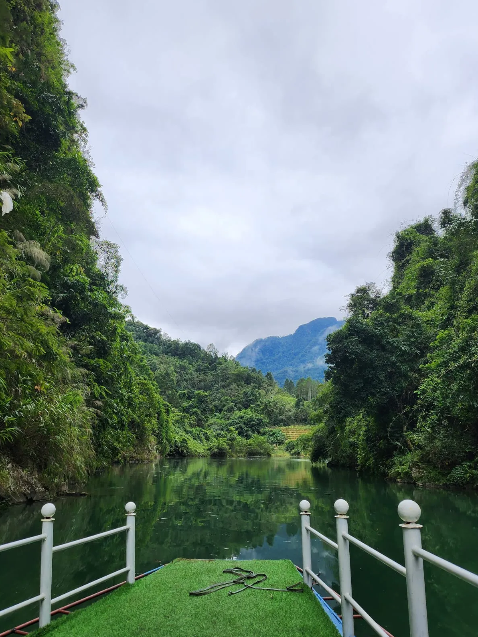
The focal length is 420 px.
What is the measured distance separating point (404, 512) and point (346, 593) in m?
1.16

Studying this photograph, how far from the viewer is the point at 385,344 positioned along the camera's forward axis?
1670cm

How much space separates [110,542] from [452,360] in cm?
1005

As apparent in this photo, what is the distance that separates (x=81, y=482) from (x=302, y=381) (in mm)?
68303

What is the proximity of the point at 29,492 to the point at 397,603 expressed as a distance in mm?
7035

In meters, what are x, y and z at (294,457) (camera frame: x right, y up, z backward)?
(5.05, -12.86, -38.88)

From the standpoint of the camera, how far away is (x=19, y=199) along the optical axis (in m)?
10.6

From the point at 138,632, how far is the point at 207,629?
0.42 m

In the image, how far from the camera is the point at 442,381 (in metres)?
12.2

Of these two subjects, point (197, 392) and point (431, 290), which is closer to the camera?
point (431, 290)

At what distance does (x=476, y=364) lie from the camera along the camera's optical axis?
1062 centimetres

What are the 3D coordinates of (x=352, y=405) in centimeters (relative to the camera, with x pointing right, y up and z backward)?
(452, -351, -1694)

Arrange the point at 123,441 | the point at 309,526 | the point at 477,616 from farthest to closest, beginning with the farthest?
the point at 123,441 > the point at 477,616 > the point at 309,526

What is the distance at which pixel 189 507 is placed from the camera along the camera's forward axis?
32.9 feet

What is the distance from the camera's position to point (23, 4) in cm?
1153

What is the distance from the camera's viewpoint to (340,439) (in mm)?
20210

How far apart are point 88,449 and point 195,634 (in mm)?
8078

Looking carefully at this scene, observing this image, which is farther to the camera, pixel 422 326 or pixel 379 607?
pixel 422 326

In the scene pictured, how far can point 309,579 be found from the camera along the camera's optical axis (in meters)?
3.48

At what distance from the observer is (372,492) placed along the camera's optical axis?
12089mm

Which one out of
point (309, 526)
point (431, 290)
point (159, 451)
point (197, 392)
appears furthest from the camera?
point (197, 392)

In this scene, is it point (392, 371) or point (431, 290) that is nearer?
point (392, 371)

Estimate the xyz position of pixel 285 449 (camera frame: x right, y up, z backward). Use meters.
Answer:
(4.76, -13.53, -43.25)
